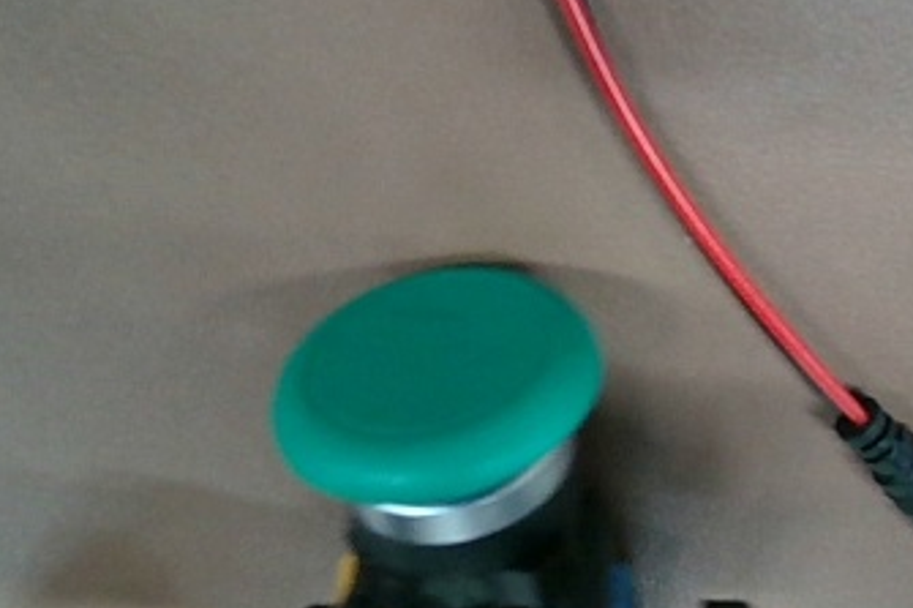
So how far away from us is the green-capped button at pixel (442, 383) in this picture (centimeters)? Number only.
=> 12.3
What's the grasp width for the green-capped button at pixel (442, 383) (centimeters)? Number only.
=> 3.9
